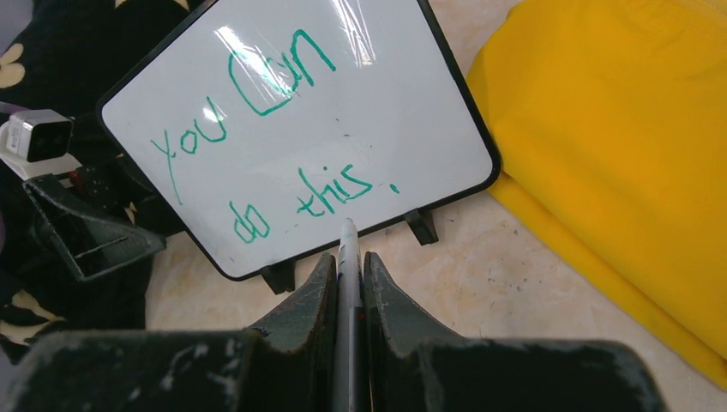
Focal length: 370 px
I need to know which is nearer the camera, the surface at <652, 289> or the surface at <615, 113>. surface at <652, 289>
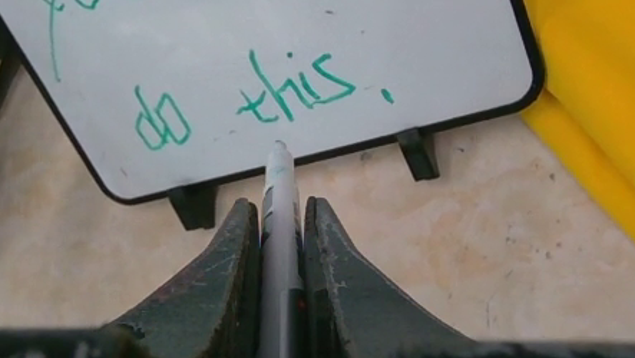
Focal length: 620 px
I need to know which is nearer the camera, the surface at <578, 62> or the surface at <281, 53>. surface at <578, 62>
